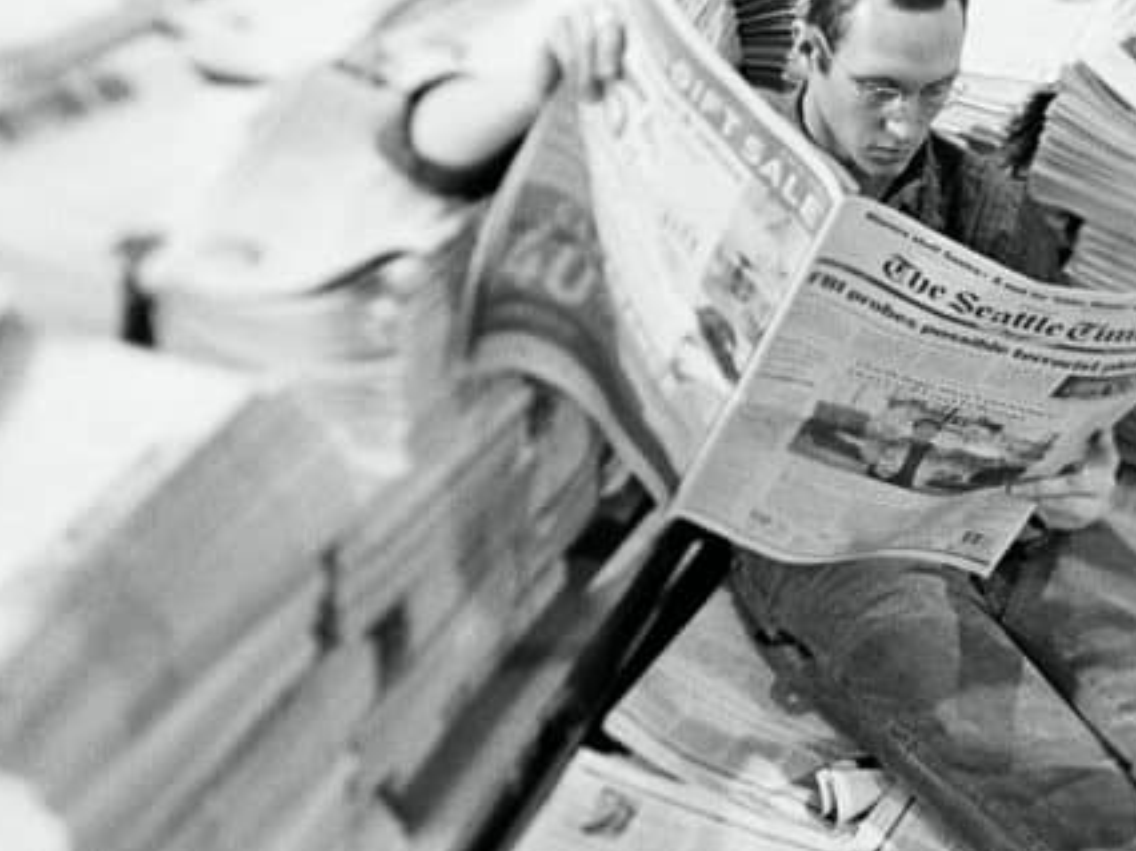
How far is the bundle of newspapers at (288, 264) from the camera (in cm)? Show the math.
Edges: (409, 89), (256, 376)
Actual size ≈ 22.6 cm
Size in pixels = √((409 - 256)² + (376 - 89)²) = 325 px
Focal length ≈ 1740 px
Depth = focal length × actual size / size in pixels = 1740 × 22.6 / 325 = 121.0 cm
